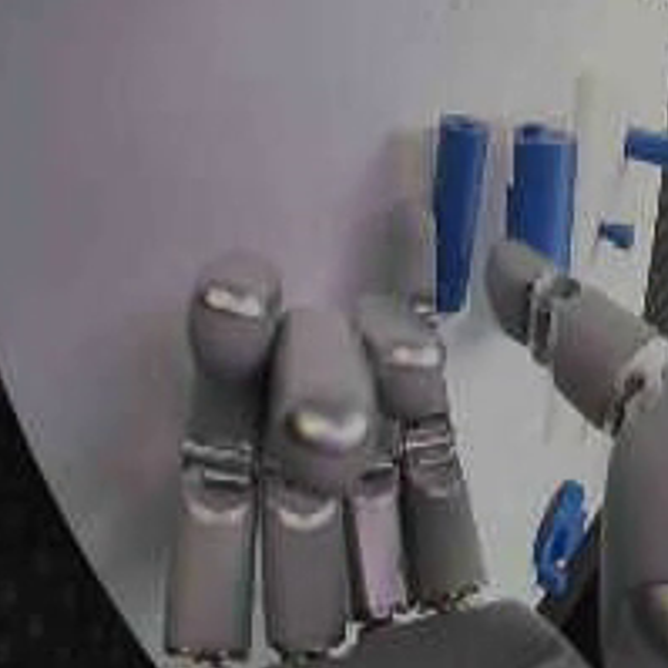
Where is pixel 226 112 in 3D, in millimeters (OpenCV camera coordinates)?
(-28, -42, 105)

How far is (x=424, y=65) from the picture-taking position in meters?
0.131

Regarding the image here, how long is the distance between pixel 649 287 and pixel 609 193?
15.7cm

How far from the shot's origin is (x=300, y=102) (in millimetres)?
114

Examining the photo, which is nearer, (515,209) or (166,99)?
(166,99)

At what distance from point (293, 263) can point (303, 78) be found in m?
0.040

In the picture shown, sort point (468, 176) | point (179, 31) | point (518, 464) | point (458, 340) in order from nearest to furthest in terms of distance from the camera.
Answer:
point (179, 31)
point (468, 176)
point (458, 340)
point (518, 464)

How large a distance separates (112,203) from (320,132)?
55mm

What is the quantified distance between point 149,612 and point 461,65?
171 mm

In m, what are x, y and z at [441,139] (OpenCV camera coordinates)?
(0.031, -0.048, 0.128)

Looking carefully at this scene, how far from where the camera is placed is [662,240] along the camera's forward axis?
0.314 metres

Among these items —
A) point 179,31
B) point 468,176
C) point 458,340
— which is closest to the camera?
point 179,31

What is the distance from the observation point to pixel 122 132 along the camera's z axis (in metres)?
0.094

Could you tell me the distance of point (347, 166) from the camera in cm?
12.7

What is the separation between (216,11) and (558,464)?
28.6 centimetres

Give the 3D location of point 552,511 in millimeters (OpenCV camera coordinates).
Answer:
(148, 102, 278)

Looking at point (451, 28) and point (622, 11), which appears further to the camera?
point (622, 11)

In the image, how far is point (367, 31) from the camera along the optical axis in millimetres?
118

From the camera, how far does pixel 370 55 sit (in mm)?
121

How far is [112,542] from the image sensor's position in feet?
0.375

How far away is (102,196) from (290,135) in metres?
0.048

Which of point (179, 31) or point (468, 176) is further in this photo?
point (468, 176)

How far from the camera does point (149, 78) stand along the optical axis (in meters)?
0.094
